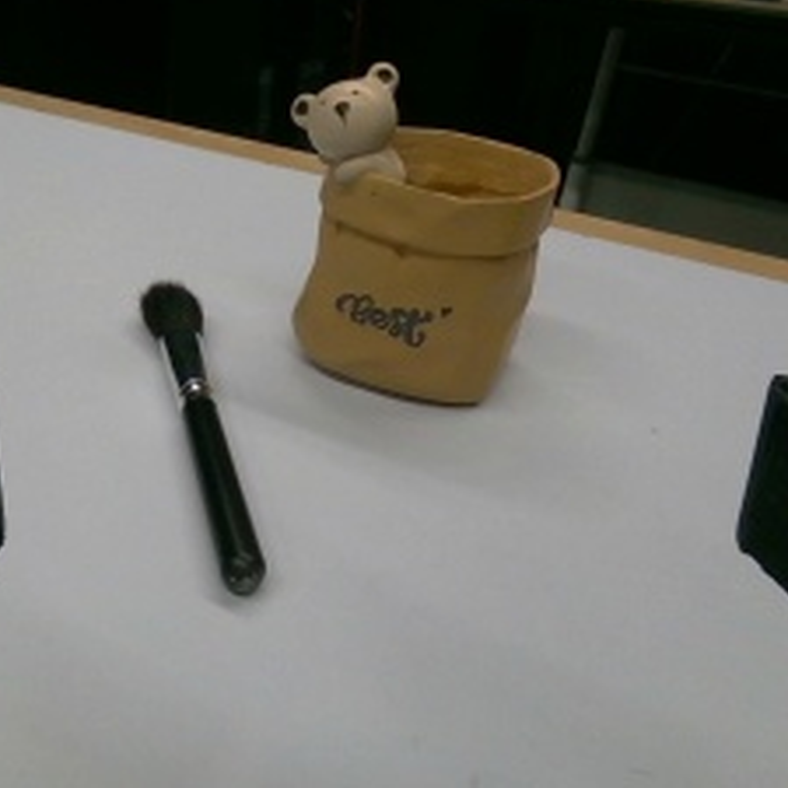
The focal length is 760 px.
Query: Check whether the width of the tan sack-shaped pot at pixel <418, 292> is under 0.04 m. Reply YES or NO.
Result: NO
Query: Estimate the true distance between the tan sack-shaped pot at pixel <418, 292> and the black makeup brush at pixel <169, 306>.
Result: roughly 0.099 m
